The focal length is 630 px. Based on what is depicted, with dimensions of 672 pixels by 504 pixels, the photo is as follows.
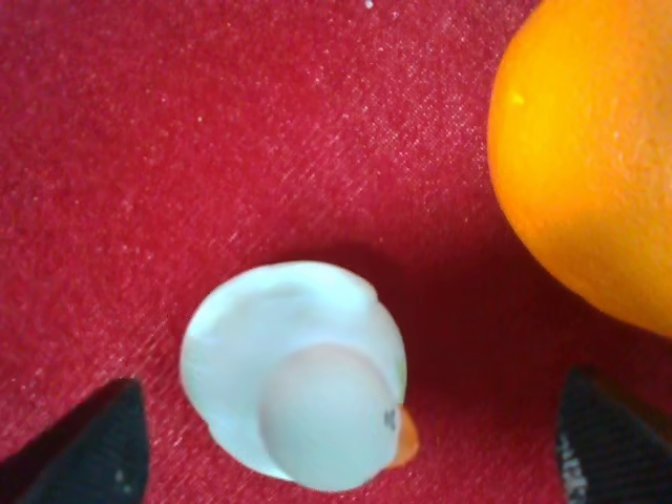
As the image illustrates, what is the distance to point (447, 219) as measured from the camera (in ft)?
0.487

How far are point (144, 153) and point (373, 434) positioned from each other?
78 mm

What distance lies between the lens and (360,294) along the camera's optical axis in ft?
0.414

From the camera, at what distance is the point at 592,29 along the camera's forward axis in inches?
3.68

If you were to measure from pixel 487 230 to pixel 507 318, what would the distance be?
22 mm

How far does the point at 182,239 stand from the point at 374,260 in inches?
1.73

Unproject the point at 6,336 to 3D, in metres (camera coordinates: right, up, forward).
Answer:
(-0.075, -0.018, 0.144)

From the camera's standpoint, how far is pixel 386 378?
0.117 meters

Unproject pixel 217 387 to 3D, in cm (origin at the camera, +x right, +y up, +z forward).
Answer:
(-2.4, -2.5, 12.3)

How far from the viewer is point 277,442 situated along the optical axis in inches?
4.42

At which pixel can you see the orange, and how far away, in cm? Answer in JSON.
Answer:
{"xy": [588, 158], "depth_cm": 9.3}

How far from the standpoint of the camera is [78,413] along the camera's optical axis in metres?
0.103

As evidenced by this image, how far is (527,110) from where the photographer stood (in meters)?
0.104

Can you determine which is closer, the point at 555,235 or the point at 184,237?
the point at 555,235

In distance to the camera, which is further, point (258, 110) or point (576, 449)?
point (258, 110)

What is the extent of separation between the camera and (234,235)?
144 millimetres

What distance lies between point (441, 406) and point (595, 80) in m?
0.090

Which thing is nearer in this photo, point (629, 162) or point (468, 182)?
point (629, 162)
